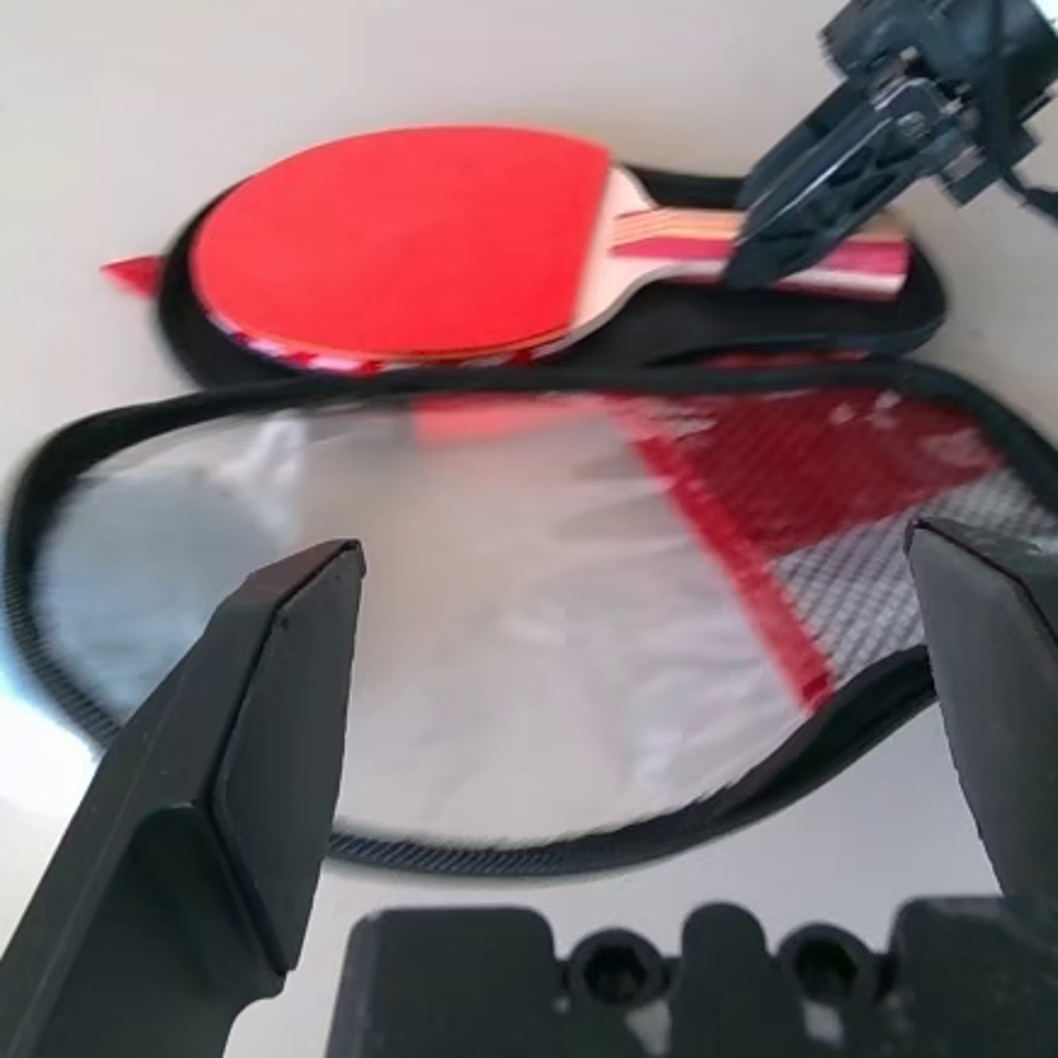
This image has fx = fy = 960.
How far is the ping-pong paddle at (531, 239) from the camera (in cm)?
32.9
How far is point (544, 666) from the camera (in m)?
0.24
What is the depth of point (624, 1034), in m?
0.06
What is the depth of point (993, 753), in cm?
9.5
